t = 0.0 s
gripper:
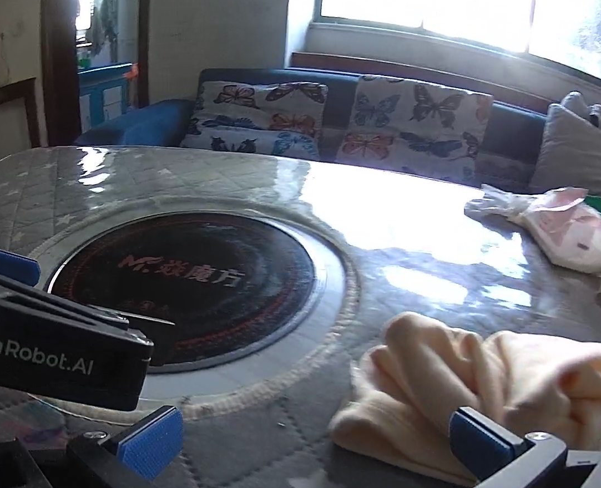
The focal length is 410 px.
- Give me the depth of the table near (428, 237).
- The table near (428, 237) sits about 16.0 in away.
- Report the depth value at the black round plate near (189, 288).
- I'd estimate 12.3 in.
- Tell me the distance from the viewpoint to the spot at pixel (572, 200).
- About 15.4 in.
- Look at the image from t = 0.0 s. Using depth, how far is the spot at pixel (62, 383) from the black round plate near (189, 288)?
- roughly 9.1 in
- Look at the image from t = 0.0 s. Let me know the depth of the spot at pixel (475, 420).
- Roughly 4.2 in from the viewpoint.
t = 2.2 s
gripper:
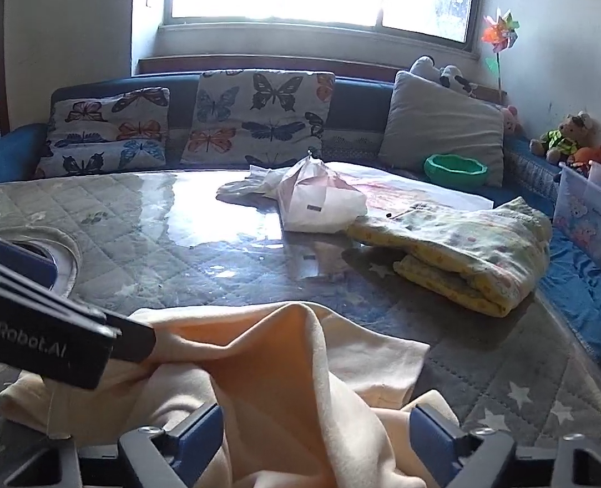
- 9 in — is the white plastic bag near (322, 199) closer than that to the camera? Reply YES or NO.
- NO.
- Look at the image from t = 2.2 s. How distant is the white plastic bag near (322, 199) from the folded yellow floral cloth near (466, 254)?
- roughly 6.3 in
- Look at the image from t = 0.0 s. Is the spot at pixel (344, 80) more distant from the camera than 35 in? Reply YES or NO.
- YES.
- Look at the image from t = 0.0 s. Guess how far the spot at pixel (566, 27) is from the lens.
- 82.1 in from the camera.
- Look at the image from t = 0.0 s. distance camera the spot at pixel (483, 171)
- I'd say 68.3 in.
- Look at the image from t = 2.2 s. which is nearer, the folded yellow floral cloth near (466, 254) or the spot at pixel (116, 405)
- The spot at pixel (116, 405), I think.
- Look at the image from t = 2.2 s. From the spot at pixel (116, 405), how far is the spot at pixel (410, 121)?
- About 73.2 in, straight-line.
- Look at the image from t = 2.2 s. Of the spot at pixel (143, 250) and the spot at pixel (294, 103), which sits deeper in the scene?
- The spot at pixel (294, 103), I'd say.
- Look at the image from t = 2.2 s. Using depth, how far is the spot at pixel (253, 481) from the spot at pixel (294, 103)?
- Looks like 69.7 in.
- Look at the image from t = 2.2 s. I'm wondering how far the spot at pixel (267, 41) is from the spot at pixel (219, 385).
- 100.3 in
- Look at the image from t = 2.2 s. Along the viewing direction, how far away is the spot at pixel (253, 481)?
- Roughly 6.4 in from the viewpoint.
